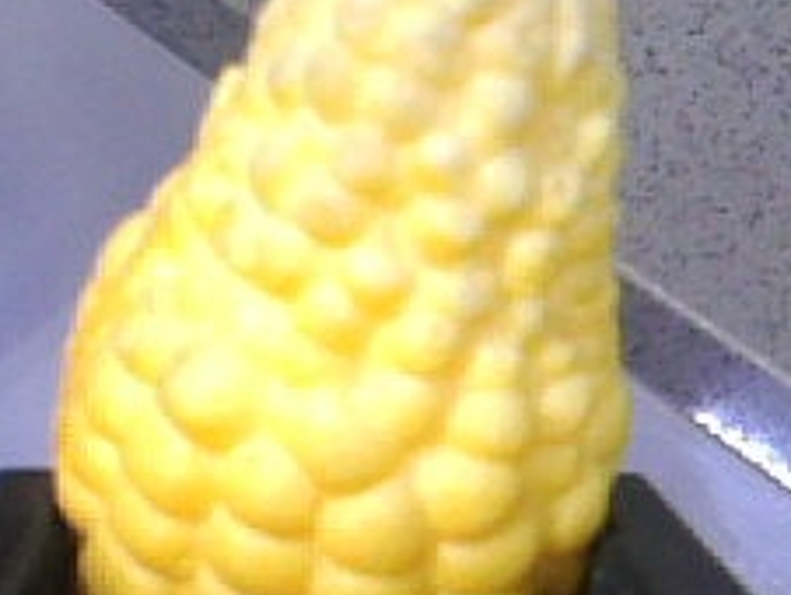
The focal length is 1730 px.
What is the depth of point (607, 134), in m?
0.104
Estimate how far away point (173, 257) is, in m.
0.103
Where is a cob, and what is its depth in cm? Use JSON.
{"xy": [344, 428], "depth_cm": 9.7}
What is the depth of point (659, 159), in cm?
47.2
